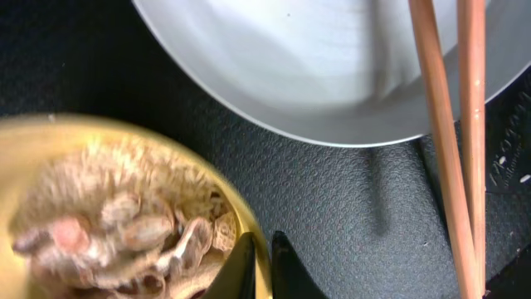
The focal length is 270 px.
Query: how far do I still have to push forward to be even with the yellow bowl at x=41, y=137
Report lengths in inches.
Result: 1.0 in
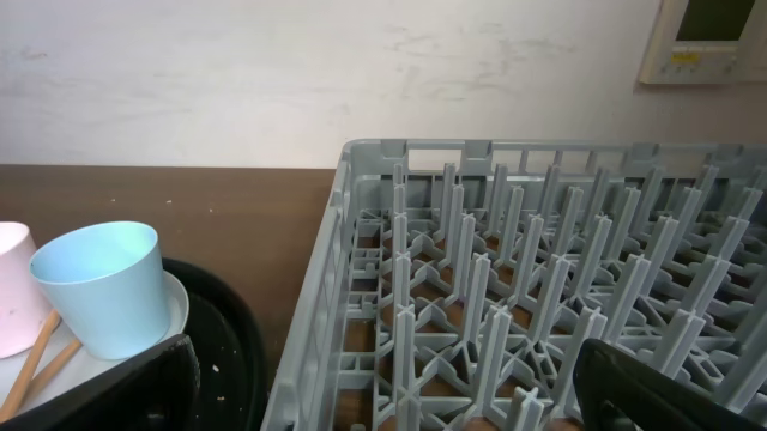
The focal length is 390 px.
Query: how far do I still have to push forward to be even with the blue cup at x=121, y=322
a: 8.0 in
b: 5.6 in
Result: b
